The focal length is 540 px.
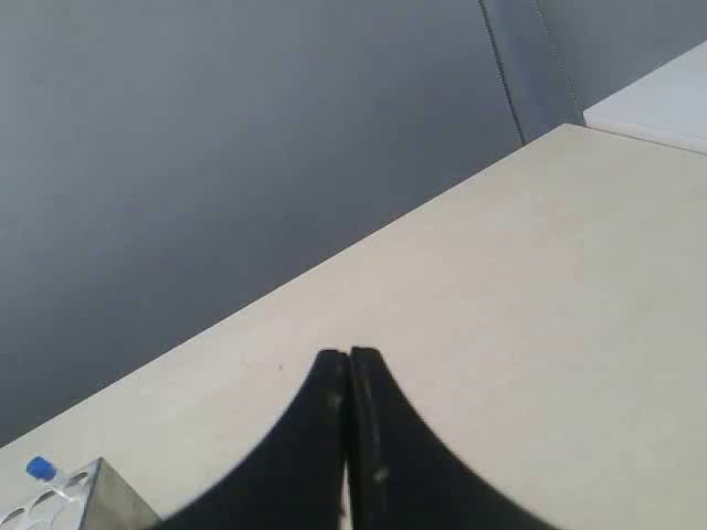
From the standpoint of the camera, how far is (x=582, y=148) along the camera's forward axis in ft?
2.072

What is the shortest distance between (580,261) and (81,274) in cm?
76.8

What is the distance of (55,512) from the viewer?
35.6 cm

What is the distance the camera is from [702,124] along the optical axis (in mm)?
538

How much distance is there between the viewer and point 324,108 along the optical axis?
91.4 cm

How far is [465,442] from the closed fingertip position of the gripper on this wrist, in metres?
0.274

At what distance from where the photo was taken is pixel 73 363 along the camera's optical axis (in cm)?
94.1

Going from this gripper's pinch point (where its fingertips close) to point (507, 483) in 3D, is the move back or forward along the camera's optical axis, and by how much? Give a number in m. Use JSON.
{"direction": "forward", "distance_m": 0.205}

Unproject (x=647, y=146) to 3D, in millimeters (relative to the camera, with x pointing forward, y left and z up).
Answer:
(568, -306, 100)

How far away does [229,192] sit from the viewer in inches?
36.17

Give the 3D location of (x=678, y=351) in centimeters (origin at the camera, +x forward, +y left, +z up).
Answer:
(34.3, -20.4, -6.8)

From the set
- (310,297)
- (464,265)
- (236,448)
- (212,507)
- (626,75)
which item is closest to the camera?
(212,507)

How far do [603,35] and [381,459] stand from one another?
0.930 m

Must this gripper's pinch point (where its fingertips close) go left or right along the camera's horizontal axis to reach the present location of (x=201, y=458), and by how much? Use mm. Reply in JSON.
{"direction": "left", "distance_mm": 131}

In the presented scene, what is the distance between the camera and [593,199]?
533 millimetres

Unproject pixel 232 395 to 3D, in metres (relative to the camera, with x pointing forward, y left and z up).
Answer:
(0.543, 0.119, -0.152)

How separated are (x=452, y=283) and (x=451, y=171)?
1.743 feet

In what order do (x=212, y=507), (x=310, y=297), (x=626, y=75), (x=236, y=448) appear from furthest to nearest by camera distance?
(x=626, y=75) → (x=310, y=297) → (x=236, y=448) → (x=212, y=507)

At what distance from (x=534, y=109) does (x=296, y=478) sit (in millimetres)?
1031

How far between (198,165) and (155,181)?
0.237ft

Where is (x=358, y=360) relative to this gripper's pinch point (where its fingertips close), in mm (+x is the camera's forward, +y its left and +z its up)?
(-11, -2, 8)

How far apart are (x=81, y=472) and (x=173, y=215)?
1.890ft

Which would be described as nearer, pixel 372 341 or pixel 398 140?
pixel 372 341

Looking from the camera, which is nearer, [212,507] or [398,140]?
[212,507]

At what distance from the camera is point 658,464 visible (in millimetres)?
292

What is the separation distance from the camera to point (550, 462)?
1.060 feet

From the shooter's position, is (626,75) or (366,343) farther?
(626,75)
